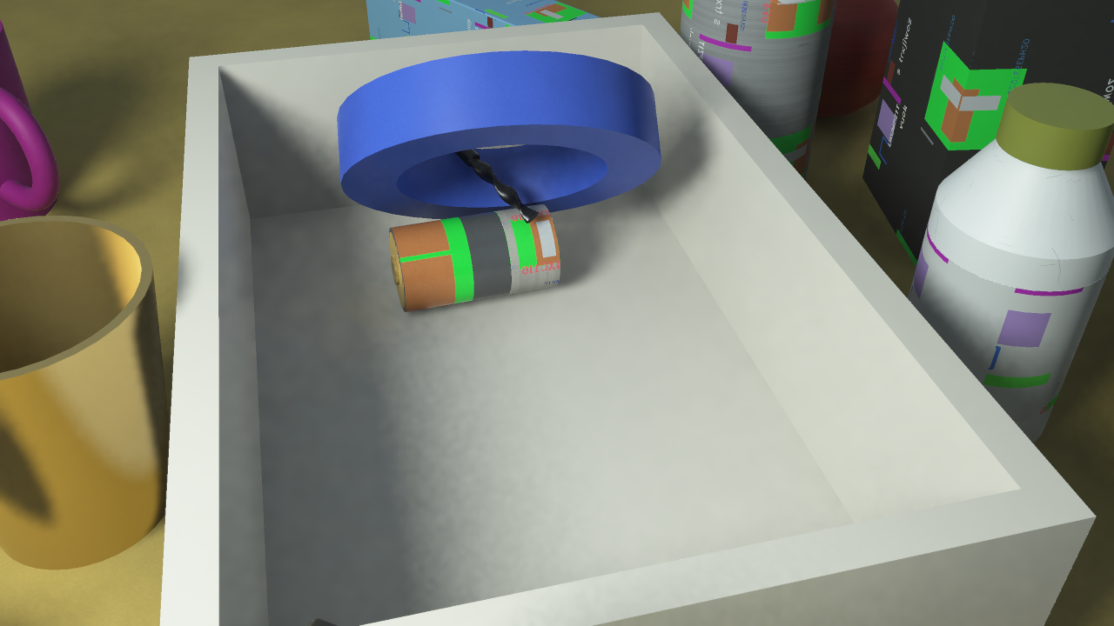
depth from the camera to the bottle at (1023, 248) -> About 30.3 cm.
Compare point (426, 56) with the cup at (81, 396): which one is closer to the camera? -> The cup at (81, 396).
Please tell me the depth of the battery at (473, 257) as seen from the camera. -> About 39.1 cm.
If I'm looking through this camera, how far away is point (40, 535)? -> About 29.8 cm.
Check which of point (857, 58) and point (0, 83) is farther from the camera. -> Point (857, 58).
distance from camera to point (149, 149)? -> About 51.3 cm.
